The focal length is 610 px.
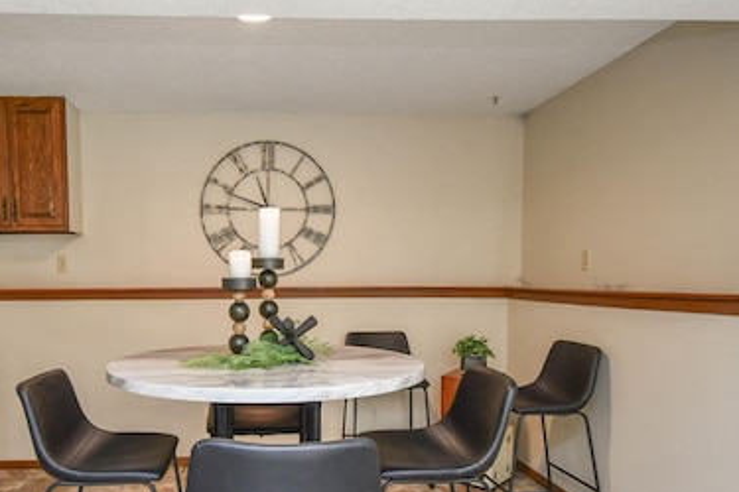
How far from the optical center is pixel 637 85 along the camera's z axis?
3.01 metres

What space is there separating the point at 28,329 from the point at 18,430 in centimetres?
60

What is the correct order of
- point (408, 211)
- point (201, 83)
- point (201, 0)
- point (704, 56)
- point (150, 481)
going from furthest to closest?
point (408, 211), point (201, 83), point (704, 56), point (201, 0), point (150, 481)

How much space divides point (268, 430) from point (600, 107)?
90.6 inches

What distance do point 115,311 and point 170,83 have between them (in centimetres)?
136

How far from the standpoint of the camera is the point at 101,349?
342cm

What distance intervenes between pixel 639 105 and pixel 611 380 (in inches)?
48.6

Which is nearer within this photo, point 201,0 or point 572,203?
point 201,0

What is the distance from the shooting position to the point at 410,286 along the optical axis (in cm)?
391

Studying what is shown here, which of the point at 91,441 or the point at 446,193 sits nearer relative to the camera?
the point at 91,441

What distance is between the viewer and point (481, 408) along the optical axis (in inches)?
74.0

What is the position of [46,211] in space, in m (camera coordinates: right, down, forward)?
(-1.81, -0.20, 3.21)

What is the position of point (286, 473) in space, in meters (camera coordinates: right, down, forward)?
(-0.17, 0.46, 1.17)

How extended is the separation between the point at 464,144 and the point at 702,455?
7.72ft

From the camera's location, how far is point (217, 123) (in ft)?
12.4

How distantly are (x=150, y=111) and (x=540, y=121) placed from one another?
2350 millimetres

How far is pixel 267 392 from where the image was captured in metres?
1.38

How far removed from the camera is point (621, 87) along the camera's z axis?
10.2ft

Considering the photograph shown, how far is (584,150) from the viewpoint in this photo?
3.41 m

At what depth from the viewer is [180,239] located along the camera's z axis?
370 centimetres

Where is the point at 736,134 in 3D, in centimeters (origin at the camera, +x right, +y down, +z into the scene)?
(130, -39, 248)

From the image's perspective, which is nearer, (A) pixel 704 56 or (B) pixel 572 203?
(A) pixel 704 56

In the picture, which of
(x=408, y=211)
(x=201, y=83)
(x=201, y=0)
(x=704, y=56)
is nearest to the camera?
(x=201, y=0)
